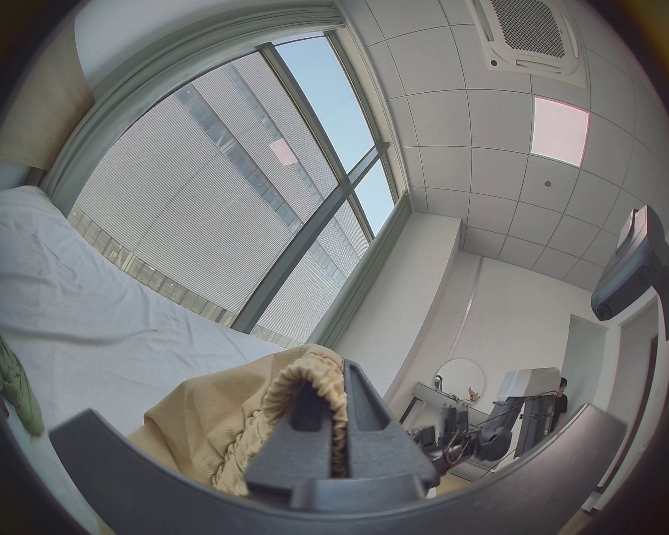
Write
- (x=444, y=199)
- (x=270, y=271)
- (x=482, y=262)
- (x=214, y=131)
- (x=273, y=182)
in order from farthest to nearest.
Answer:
(x=482, y=262), (x=444, y=199), (x=270, y=271), (x=273, y=182), (x=214, y=131)

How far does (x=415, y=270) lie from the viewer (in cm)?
216.0

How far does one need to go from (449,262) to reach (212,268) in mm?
2592

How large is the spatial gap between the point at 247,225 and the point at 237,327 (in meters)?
0.78

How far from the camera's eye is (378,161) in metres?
2.08

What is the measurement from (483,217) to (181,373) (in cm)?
302.4

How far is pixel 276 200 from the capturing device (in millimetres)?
1321

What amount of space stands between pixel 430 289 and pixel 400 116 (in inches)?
78.51

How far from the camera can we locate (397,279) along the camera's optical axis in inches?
86.41

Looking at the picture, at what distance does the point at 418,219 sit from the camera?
254.6 centimetres

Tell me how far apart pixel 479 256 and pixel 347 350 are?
8.426ft

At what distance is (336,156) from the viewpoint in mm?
1536

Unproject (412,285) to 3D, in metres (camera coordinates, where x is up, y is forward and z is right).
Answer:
(-0.205, 2.066, 0.952)

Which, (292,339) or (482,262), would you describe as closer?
(292,339)

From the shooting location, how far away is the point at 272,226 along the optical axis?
4.496 feet

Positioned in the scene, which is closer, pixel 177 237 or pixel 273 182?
pixel 177 237

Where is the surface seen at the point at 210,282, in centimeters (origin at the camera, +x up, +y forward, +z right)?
(-10.1, 110.1, -85.5)

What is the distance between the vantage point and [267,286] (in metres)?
1.37

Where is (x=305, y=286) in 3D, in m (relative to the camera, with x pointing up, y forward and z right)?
(-0.170, 1.682, -0.262)

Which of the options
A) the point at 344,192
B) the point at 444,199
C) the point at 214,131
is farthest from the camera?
the point at 444,199

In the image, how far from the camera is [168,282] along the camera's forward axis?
2.855ft

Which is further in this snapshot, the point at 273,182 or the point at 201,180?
the point at 273,182

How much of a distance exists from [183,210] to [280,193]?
0.72 m
